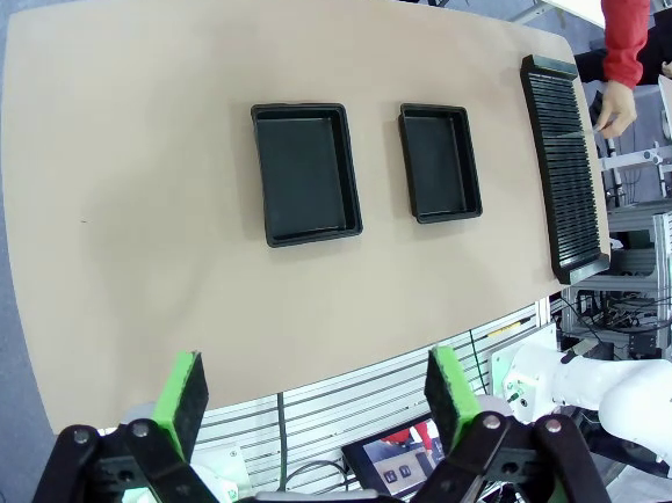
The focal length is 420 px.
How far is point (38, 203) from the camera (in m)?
0.453
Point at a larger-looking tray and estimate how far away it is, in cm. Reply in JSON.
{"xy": [303, 175], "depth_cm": 58.5}
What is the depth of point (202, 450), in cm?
63.6
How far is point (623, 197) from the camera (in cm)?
237.8
